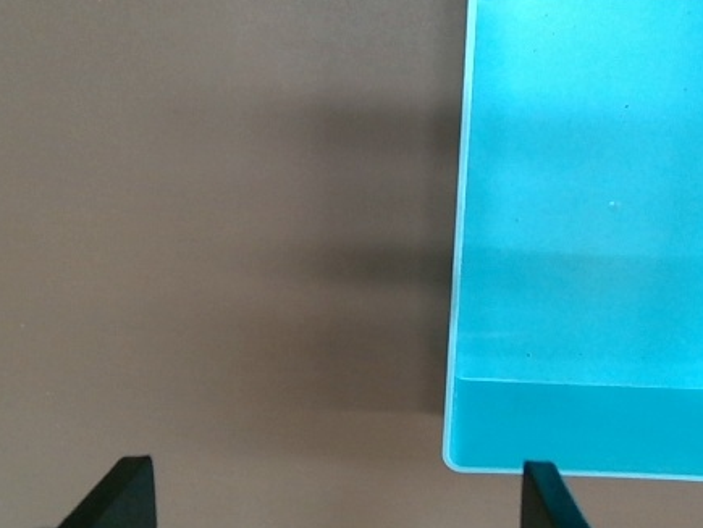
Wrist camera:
the point at x=698, y=233 z-depth (inches) = 17.5
depth to the blue box at x=623, y=217 (inches) = 17.6
distance camera to the brown table at x=155, y=102 (inches) = 17.7
camera-to-point at x=414, y=63 distance (inches) = 16.6
